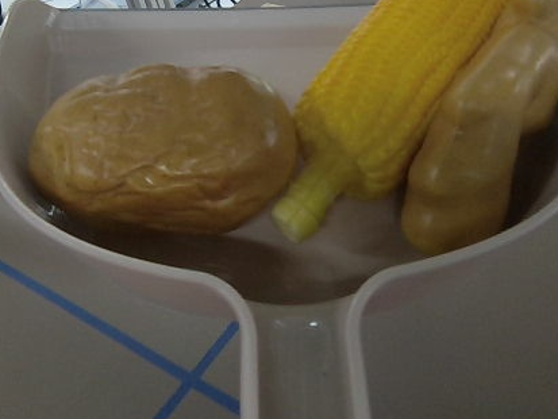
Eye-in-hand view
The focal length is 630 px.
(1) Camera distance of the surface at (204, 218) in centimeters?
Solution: 19.4 cm
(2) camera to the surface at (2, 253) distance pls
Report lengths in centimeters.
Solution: 69.7 cm
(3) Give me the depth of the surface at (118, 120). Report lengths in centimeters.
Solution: 19.2 cm
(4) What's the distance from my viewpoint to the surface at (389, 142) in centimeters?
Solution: 19.8 cm
